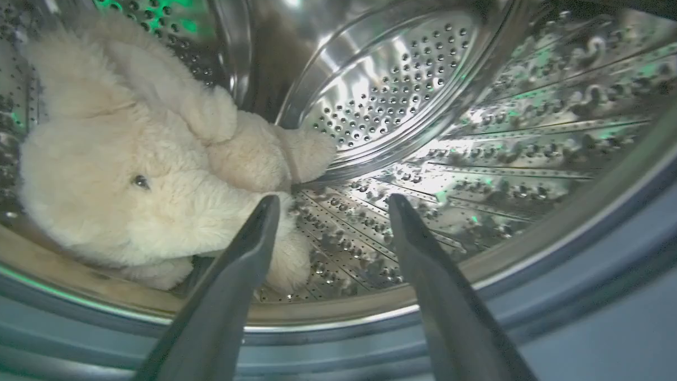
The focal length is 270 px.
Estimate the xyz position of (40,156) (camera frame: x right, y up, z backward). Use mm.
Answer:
(-165, 19, -144)

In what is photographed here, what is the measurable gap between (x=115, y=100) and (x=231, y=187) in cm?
8.3

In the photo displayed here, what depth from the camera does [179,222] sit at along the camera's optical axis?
16.9 centimetres

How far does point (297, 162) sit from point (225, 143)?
8.4 cm

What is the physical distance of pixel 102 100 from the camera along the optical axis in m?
0.153

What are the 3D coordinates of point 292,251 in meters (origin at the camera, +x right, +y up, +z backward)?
(-0.037, -0.048, -0.218)

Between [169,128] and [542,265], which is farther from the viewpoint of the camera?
[169,128]

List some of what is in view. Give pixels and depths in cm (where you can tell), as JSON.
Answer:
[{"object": "washing machine", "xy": [378, 92]}, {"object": "plush laundry", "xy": [126, 177], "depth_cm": 15.4}]

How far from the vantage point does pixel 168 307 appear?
0.153 metres

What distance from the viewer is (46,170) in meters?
0.143

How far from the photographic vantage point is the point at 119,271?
6.41 inches

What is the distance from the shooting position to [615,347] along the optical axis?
99 millimetres

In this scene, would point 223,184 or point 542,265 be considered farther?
point 223,184

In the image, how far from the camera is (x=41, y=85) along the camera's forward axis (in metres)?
0.146

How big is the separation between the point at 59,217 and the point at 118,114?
2.54 inches

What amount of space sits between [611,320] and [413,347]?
89 millimetres

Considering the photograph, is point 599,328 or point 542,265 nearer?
point 599,328

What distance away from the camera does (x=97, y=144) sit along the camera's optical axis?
0.150 m
